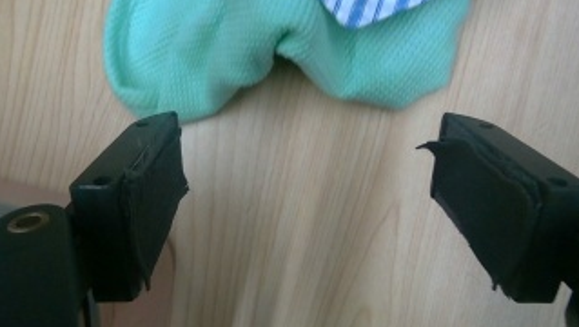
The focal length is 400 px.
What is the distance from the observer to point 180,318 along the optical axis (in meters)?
0.196

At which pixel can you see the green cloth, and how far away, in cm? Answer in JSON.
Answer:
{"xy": [202, 28], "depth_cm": 17.7}

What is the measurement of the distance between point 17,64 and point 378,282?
0.222 meters

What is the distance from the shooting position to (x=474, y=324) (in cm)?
17.7

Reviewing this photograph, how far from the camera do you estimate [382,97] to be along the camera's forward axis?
173 millimetres

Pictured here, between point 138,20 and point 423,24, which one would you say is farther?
point 138,20

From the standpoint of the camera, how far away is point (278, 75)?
0.187m

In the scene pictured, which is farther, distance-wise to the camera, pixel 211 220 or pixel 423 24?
pixel 211 220

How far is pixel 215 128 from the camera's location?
19.2 centimetres

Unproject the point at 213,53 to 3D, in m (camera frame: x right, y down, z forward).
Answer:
(-0.034, -0.050, 0.174)

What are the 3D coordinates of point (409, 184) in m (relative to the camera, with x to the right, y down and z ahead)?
(0.054, 0.009, 0.180)

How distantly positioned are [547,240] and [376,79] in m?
0.110

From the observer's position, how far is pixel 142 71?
194mm

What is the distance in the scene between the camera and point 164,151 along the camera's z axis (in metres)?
0.090

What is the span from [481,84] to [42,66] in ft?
0.734

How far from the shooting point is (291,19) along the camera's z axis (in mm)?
148

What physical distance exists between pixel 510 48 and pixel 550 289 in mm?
133

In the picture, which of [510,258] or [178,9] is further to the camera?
[178,9]
